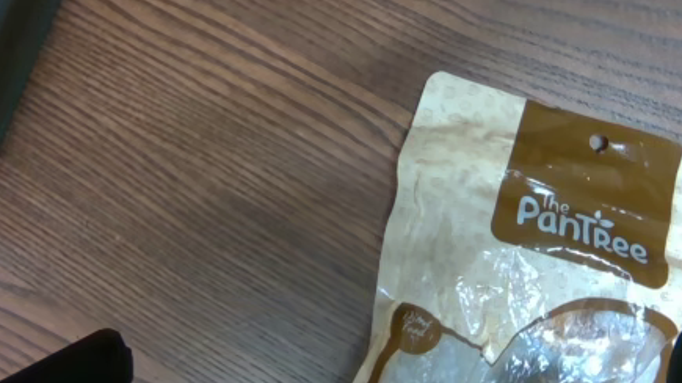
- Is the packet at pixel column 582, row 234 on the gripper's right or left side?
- Right.
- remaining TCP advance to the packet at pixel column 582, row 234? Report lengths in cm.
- About 9.8cm.
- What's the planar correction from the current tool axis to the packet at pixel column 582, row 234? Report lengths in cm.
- Right: 7.5cm, down: 3.4cm.
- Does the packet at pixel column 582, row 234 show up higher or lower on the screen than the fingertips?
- Higher.
